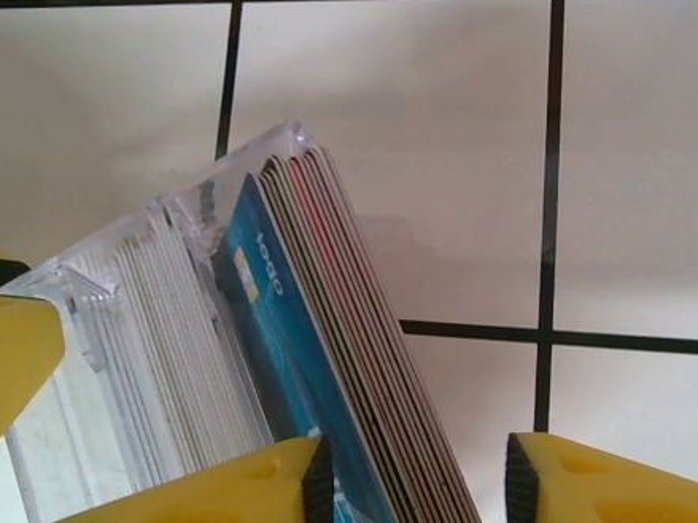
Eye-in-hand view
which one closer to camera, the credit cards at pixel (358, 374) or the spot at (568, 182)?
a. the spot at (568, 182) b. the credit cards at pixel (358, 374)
b
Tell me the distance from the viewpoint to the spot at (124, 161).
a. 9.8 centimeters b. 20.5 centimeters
b
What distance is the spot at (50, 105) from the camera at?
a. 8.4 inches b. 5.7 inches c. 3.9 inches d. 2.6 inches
a
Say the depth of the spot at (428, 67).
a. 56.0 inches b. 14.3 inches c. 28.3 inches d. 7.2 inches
d
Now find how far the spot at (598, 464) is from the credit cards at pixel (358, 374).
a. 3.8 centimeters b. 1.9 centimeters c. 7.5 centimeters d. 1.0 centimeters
a
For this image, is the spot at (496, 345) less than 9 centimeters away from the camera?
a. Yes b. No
b
